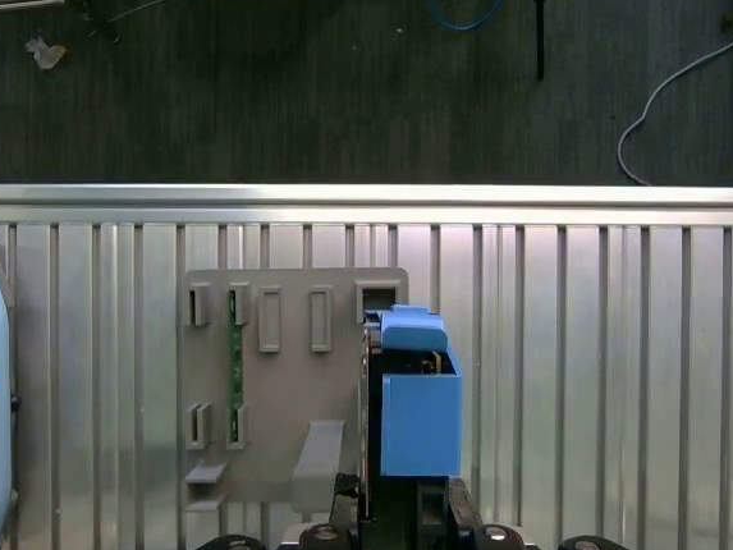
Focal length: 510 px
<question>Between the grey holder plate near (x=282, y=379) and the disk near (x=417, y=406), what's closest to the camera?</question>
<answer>the disk</answer>
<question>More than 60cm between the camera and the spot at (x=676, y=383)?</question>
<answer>no</answer>
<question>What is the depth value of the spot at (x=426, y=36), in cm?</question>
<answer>~130.3cm</answer>
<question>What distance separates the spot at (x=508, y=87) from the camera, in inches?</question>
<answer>~51.4in</answer>
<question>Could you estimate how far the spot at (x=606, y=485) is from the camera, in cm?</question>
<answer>~47.4cm</answer>
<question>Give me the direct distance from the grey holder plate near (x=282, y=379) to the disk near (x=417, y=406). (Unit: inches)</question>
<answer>~14.1in</answer>
